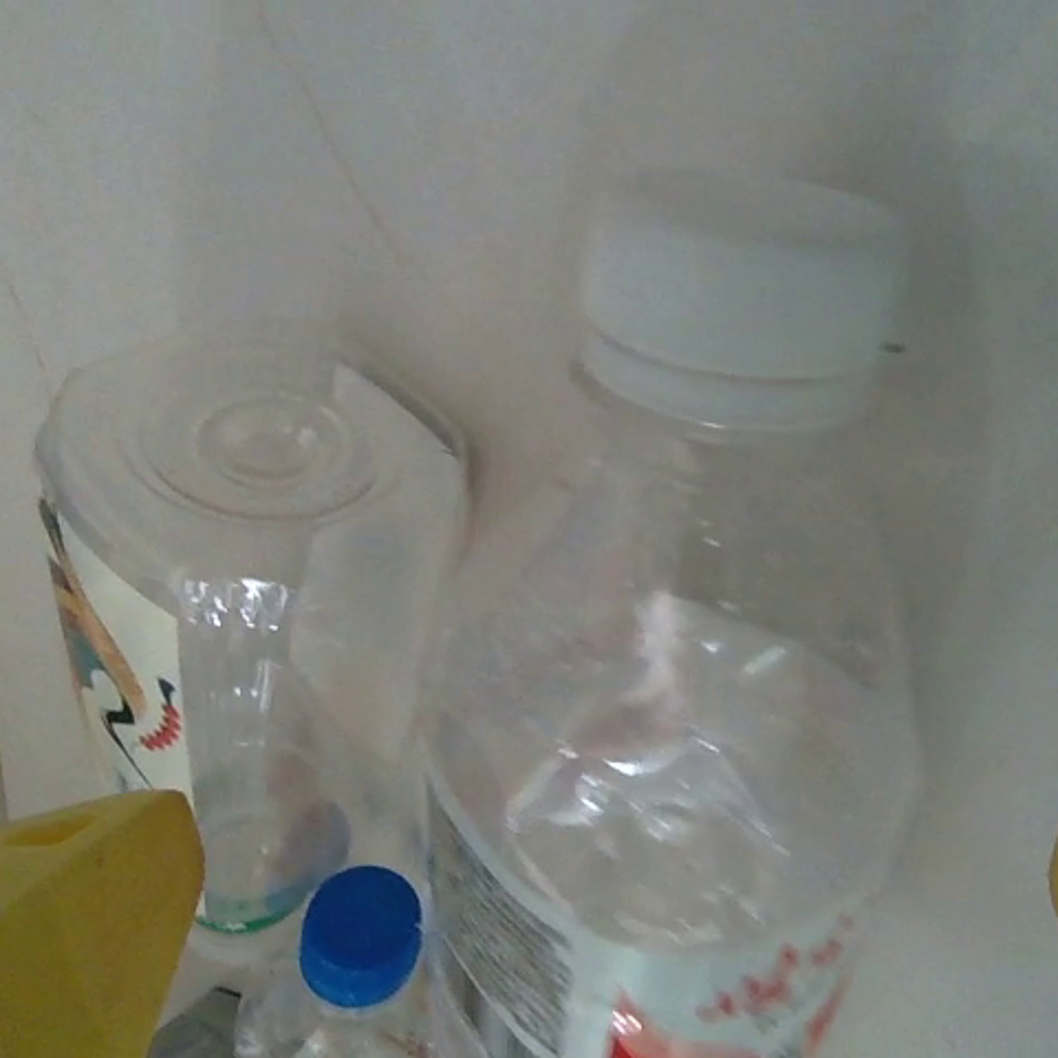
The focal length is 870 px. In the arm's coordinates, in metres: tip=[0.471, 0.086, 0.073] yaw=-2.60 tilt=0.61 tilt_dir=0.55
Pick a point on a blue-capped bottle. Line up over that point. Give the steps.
Blue-capped bottle: pixel (338, 1001)
Spot straight below the gripper: (627, 838)
Offset right in the image ≈ -0.098 m
Offset up in the image ≈ -0.129 m
Image right, in the arm's axes = (cos(yaw), sin(yaw)) = (cos(-2.60), sin(-2.60)) = (-0.857, -0.516)
Image up, in the arm's axes = (-sin(yaw), cos(yaw)) = (0.516, -0.857)
Move = offset right · image right + offset up · image up = -0.098 · (-0.857, -0.516) + (-0.129) · (0.516, -0.857) = (0.017, 0.161) m
New position = tip + move = (0.471, 0.086) + (0.017, 0.161) = (0.488, 0.247) m
Distance to move = √(0.017² + 0.161²) = 0.162 m
Lined up before moving (within 0.02 m)? 0.162 ≥ 0.02, so no
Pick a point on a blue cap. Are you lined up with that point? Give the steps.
Blue cap: pixel (362, 937)
Spot straight below the gripper: (627, 838)
Offset right in the image ≈ -0.098 m
Offset up in the image ≈ -0.116 m
Image right, in the arm's axes = (cos(yaw), sin(yaw)) = (cos(-2.60), sin(-2.60)) = (-0.857, -0.516)
Image up, in the arm's axes = (-sin(yaw), cos(yaw)) = (0.516, -0.857)
Move = offset right · image right + offset up · image up = -0.098 · (-0.857, -0.516) + (-0.116) · (0.516, -0.857) = (0.024, 0.150) m
New position = tip + move = (0.471, 0.086) + (0.024, 0.150) = (0.495, 0.236) m
Distance to move = √(0.024² + 0.150²) = 0.152 m
Lined up (within 0.02 m)? 0.152 ≥ 0.02, so no
